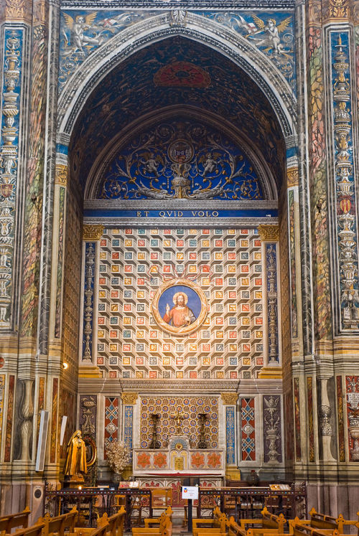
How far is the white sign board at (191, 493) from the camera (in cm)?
1628.1
